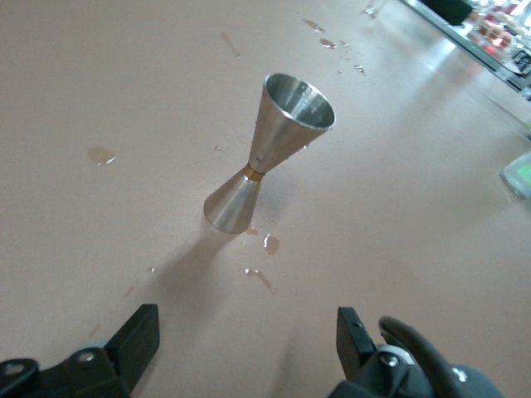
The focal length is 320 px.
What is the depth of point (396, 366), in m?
0.103
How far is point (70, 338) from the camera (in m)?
0.165
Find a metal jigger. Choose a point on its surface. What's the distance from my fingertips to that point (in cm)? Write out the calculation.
Where the fingertips would meet: pixel (247, 324), depth ≈ 16.4 cm
Metal jigger: pixel (288, 130), depth ≈ 17.9 cm
Ahead = object depth - fingertip depth = 17.9 - 16.4 = 1.5 cm
Right of the fingertips ≈ 2.2 cm
Down from the fingertips ≈ -10.2 cm
Straight-line distance = sqrt(ahead^2 + right^2 + down^2) = sqrt(1.5^2 + 2.2^2 + (-10.2)^2) = 10.5 cm
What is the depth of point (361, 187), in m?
0.384
